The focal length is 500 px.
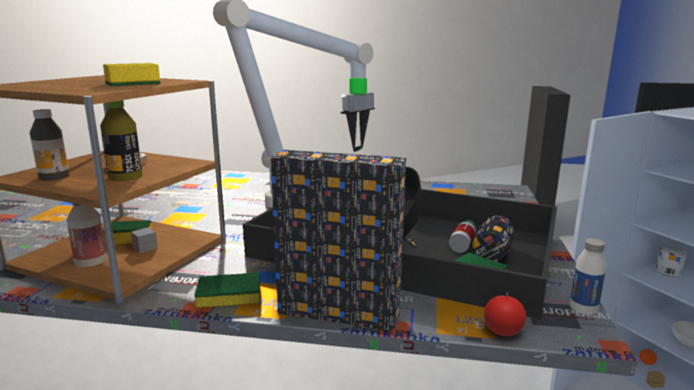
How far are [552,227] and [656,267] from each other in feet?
3.99

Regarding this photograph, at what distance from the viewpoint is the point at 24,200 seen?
142.8 centimetres

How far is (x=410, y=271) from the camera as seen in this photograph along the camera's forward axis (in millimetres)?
918

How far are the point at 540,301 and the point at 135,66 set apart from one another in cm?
83.8

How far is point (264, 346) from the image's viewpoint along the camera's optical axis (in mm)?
2181

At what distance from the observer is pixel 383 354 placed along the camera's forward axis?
2.13 meters

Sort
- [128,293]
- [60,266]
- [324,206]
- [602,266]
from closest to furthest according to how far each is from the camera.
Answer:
[324,206], [602,266], [128,293], [60,266]

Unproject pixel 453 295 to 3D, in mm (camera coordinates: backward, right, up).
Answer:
(-896, 191, -180)

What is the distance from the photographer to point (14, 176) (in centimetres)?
97.6

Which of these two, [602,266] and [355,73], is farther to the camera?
[355,73]

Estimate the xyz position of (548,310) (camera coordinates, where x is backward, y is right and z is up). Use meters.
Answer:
(-0.869, 0.351, -0.201)

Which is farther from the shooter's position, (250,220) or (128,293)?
(250,220)

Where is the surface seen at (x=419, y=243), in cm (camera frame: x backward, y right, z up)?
(-113.8, 16.5, -11.0)

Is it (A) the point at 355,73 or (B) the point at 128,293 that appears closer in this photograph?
(B) the point at 128,293

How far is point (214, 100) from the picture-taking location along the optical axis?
3.455 feet

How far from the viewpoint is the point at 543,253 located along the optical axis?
3.570 feet

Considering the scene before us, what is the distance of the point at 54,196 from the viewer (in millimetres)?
883

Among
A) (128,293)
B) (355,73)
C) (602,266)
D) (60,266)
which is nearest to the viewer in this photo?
(602,266)

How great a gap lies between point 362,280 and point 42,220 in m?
0.93

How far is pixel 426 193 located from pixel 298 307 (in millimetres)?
559

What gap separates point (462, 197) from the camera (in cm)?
124.4

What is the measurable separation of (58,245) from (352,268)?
70.4 centimetres

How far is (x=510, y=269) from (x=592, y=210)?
0.85 metres
